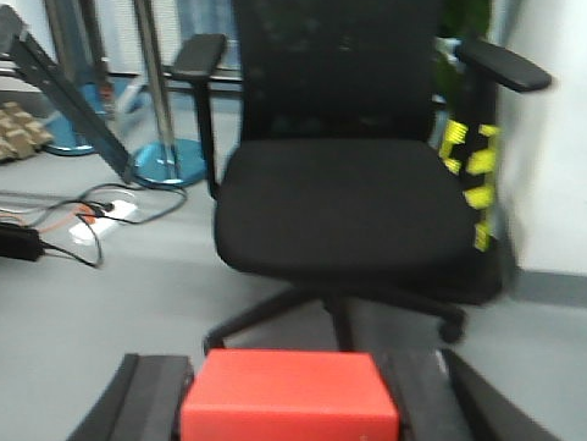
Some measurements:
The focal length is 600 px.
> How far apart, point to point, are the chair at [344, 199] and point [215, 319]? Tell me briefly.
The segment joining the chair at [344, 199] and point [215, 319] has a length of 55 centimeters.
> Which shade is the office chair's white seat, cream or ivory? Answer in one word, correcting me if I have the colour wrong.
Black
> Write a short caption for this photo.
Gripper holding a block near an office chair
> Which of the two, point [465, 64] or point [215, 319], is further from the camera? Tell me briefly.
Out of point [465, 64] and point [215, 319], the one further from the camera is point [215, 319].
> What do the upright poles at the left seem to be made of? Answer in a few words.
Shiny metal
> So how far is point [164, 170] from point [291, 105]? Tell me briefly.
Straight-line distance, point [164, 170] to point [291, 105]: 81 centimeters.
